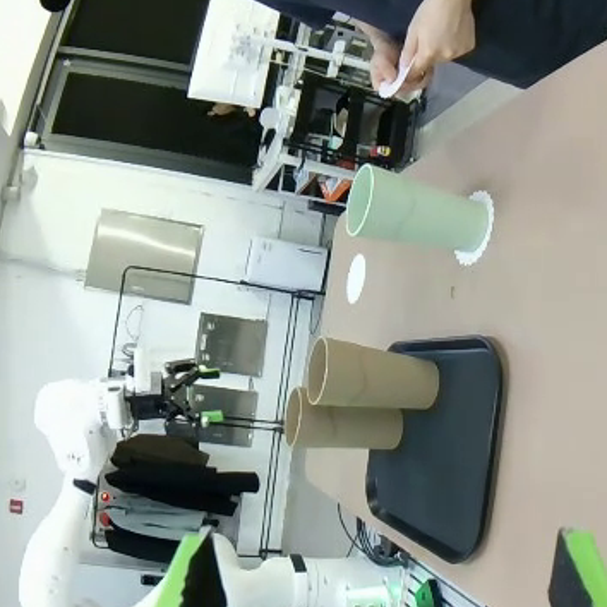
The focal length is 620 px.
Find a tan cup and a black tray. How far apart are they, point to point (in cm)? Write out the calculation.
Tan cup: at (347, 372), depth ≈ 74.0 cm
Black tray: at (427, 487), depth ≈ 78.6 cm
Gap across the image ≈ 18.2 cm
Depth gap = 78.6 - 74.0 = 4.6 cm
Distance = sqrt(gap across the image^2 + depth gap^2) = sqrt(18.2^2 + 4.6^2) = 18.8 cm
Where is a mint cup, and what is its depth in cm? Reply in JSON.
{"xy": [390, 208], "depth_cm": 67.6}
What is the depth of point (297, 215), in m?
4.755
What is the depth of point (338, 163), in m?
3.319
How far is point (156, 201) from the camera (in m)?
4.410
